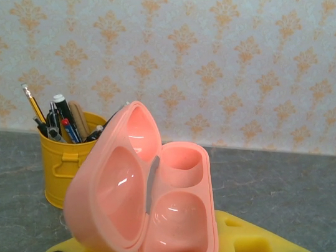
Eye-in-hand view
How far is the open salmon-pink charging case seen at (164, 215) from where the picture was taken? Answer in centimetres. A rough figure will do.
about 7 centimetres
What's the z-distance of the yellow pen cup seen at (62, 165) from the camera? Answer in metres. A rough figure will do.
about 0.31 metres
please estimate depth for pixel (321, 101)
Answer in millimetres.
about 600 millimetres
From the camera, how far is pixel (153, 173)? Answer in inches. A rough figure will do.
about 3 inches
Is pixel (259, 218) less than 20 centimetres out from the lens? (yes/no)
no
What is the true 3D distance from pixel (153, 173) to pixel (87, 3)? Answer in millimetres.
about 463 millimetres
